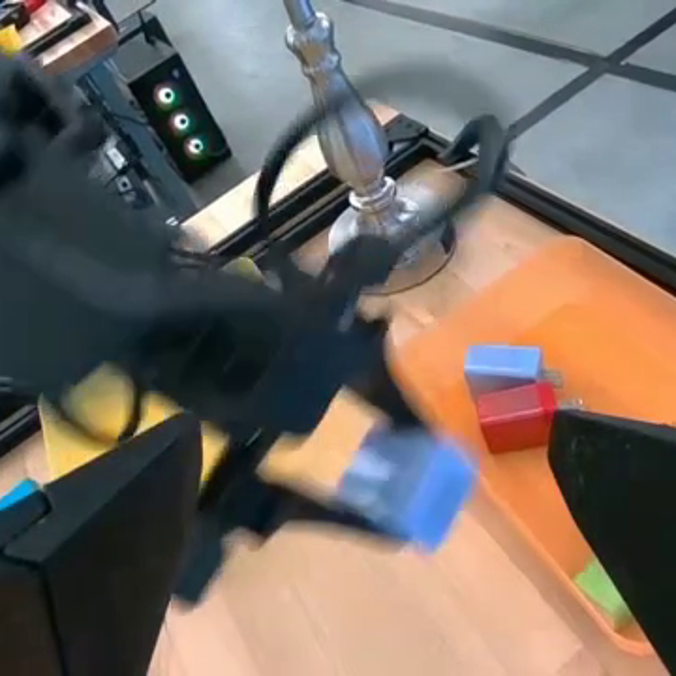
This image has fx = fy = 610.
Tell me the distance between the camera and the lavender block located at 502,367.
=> 17.9 inches
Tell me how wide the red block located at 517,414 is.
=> 2.1 inches
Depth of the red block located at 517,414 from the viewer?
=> 16.9 inches
